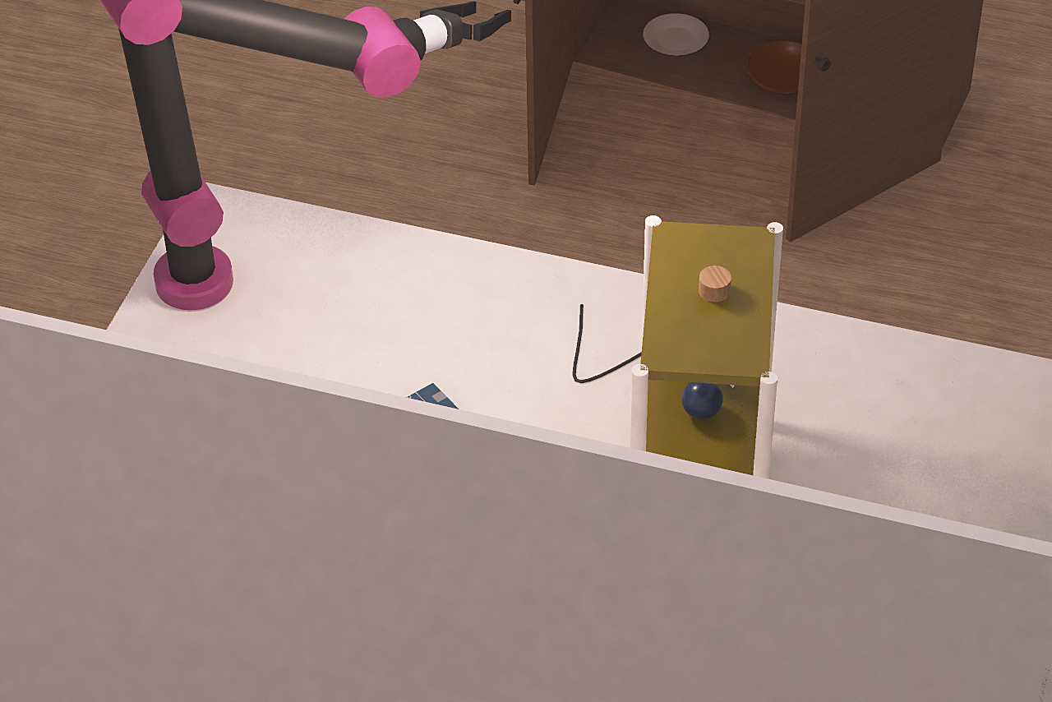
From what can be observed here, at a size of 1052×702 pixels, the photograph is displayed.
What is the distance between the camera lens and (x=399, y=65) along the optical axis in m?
3.676

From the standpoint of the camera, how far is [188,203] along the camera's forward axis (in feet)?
12.433

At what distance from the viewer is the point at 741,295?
3.381 m

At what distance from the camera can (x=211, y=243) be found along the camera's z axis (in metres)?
3.915

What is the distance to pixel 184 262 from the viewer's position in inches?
153.34

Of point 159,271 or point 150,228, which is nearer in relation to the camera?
point 159,271

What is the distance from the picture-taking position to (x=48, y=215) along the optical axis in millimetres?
5322

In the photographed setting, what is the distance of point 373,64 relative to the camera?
3.651 metres

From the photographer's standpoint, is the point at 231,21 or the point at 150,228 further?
the point at 150,228

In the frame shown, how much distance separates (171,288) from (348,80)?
1765mm

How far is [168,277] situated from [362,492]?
35.73 inches

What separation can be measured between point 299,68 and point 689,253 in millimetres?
2371

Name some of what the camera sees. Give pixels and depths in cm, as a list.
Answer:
- ball (702, 399): 344.6 cm

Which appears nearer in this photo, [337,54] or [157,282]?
[337,54]

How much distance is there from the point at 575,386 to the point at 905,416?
49.1 cm

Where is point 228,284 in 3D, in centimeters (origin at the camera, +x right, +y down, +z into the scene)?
(-46.1, -10.4, 394.9)

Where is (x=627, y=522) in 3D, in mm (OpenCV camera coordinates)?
(121, 204, 3035)

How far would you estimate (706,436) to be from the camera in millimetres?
3464
